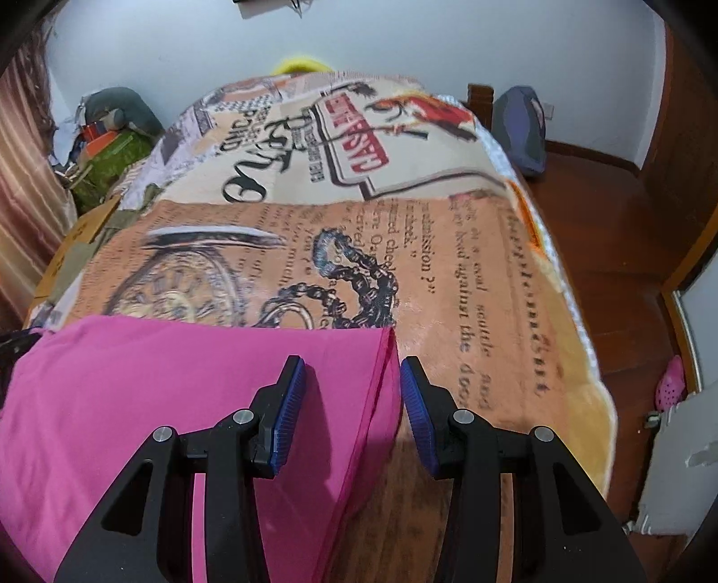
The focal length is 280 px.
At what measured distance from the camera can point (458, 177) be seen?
206mm

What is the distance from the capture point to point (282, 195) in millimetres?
238

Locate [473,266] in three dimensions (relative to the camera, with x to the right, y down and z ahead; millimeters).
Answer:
(74, -19, 156)

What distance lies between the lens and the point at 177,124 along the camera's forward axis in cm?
46.2

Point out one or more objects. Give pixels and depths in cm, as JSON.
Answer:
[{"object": "backpack", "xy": [525, 130], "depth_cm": 84.8}]

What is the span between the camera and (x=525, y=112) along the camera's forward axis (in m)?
0.823

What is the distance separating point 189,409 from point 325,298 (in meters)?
0.099

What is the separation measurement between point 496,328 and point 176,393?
0.173 m

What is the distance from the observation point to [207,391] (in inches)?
4.57

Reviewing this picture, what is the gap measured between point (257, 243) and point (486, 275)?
15.5 cm

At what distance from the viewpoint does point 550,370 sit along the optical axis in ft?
0.408

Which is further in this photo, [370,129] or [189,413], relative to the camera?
[370,129]

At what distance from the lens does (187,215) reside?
0.213 meters

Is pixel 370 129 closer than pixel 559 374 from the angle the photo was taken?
No

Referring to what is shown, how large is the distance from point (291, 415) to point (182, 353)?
0.082m

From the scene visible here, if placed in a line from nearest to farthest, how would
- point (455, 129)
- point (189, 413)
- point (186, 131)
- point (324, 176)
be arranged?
point (189, 413) → point (324, 176) → point (455, 129) → point (186, 131)

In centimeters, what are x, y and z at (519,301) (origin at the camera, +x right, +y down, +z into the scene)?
(10.3, 0.3, 14.7)

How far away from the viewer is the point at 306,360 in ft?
0.416
